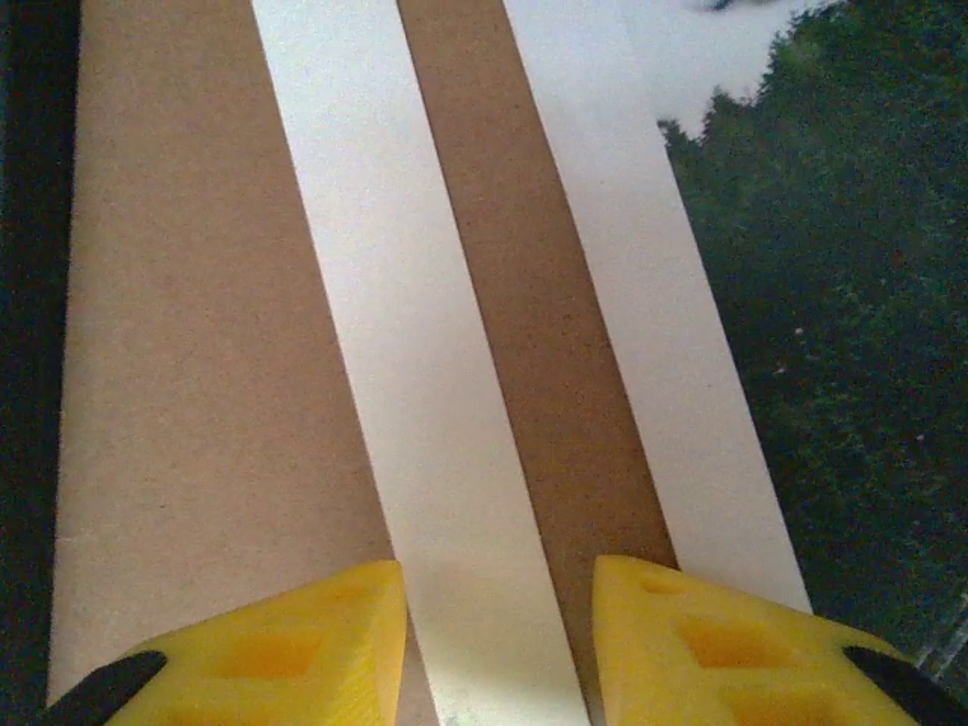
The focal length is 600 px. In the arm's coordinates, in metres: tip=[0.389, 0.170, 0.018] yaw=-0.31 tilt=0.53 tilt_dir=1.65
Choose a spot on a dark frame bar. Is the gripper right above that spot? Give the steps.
Dark frame bar: pixel (41, 31)
Where the gripper would land: (502, 581)
Error right in the image ≈ -0.082 m
Error up in the image ≈ 0.099 m
Image right, in the arm's axes = (cos(yaw), sin(yaw)) = (cos(-0.31), sin(-0.31)) = (0.952, -0.305)
Image up, in the arm's axes = (-sin(yaw), cos(yaw)) = (0.305, 0.952)
Move = error right × image right + error up × image up = -0.082 × (0.952, -0.305) + 0.099 × (0.305, 0.952) = (-0.048, 0.119) m
New position = tip + move = (0.389, 0.170) + (-0.048, 0.119) = (0.341, 0.289) m
Distance to move = √((-0.048)² + 0.119²) = 0.128 m
Lined up (within 0.02 m)? 0.128 ≥ 0.02, so no
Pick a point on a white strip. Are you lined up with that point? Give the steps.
White strip: pixel (448, 475)
Where the gripper would land: (502, 581)
Error right in the image ≈ -0.008 m
Error up in the image ≈ 0.017 m
Image right, in the arm's axes = (cos(yaw), sin(yaw)) = (cos(-0.31), sin(-0.31)) = (0.952, -0.305)
Image up, in the arm's axes = (-sin(yaw), cos(yaw)) = (0.305, 0.952)
Move = error right × image right + error up × image up = -0.008 × (0.952, -0.305) + 0.017 × (0.305, 0.952) = (-0.002, 0.019) m
New position = tip + move = (0.389, 0.170) + (-0.002, 0.019) = (0.387, 0.189) m
Distance to move = √((-0.002)² + 0.019²) = 0.019 m
Lined up (within 0.02 m)? 0.019 < 0.02, so yes
